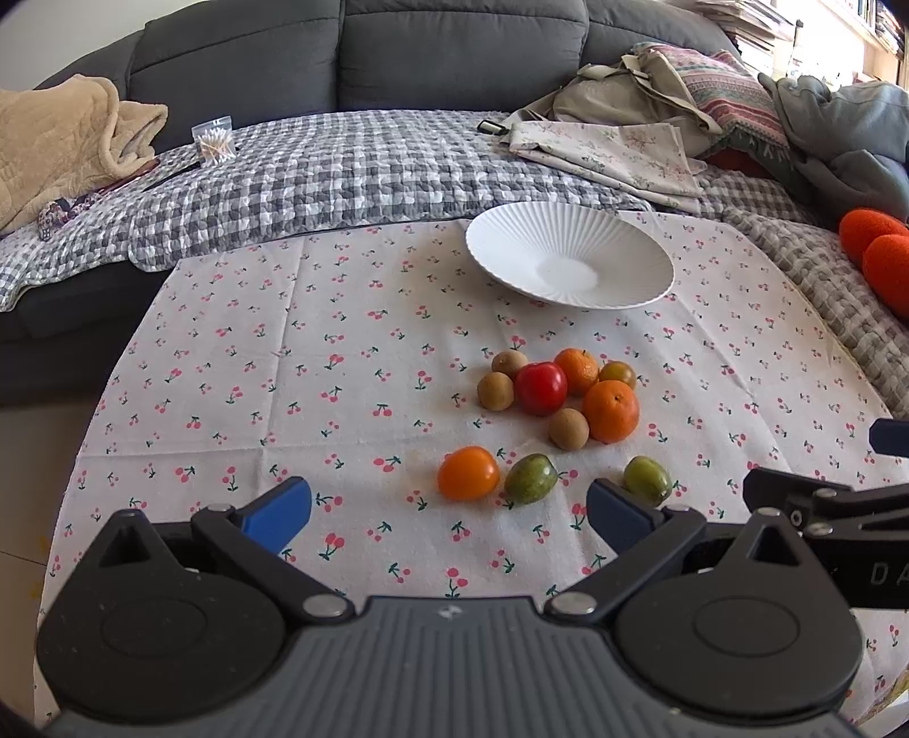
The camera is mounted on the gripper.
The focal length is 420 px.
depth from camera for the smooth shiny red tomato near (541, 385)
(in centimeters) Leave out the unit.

29.0

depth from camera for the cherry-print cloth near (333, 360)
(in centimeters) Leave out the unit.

34.7

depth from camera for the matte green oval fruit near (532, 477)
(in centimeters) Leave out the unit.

24.6

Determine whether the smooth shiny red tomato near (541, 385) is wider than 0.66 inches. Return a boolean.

true

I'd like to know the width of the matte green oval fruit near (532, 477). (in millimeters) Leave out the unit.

33

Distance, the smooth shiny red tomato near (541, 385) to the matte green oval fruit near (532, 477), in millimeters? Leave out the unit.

72

